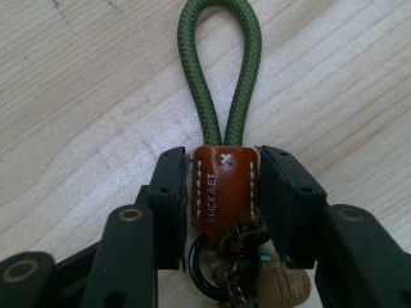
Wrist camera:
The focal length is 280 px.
please estimate depth for pixel (122,247)
Measure in metres.
0.058 m

I'd like to know the distance between pixel (199,282) and pixel (236,90). Measure in metres.
0.072 m

Could you estimate how far pixel (279,145) is from the camera? Measure in metres.
0.114 m

how far away is pixel (236,90) from the camera in this shot
Measure in metres.
0.111 m

How much greater is the camera distance to pixel (277,126) than to pixel (199,282)? Measure in metres.
0.024 m

which is nearer, pixel (113,37) or pixel (343,214)
Pixel (343,214)

How far apart, point to point, are pixel (122,247) and pixel (277,126)? Measure in metres.
0.079 m

